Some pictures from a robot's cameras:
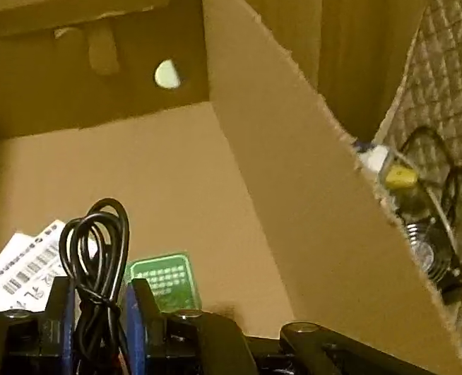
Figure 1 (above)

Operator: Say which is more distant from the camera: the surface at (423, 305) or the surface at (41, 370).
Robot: the surface at (423, 305)
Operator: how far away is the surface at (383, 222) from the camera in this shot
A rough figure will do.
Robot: 6 inches
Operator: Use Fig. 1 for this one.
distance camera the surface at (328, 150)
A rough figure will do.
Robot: 7 inches
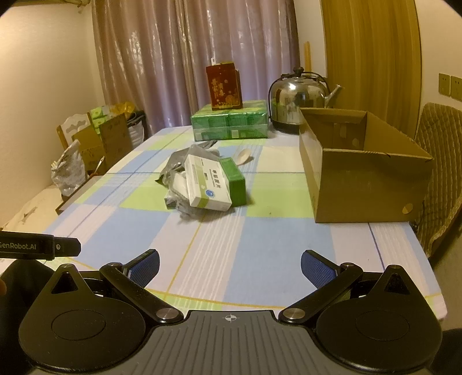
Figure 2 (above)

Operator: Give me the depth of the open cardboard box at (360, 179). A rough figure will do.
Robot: 11 inches
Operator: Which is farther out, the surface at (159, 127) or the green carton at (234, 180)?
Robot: the surface at (159, 127)
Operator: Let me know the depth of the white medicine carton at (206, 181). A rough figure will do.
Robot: 15 inches
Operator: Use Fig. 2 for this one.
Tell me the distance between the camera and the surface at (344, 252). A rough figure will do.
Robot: 11 inches
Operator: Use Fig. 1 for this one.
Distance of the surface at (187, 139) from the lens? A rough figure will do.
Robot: 15 inches
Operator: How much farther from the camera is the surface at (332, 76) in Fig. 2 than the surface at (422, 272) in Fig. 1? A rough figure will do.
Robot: 22 inches
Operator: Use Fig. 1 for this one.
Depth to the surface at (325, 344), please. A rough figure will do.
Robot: 4 inches
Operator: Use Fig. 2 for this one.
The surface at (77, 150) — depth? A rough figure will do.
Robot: 42 inches
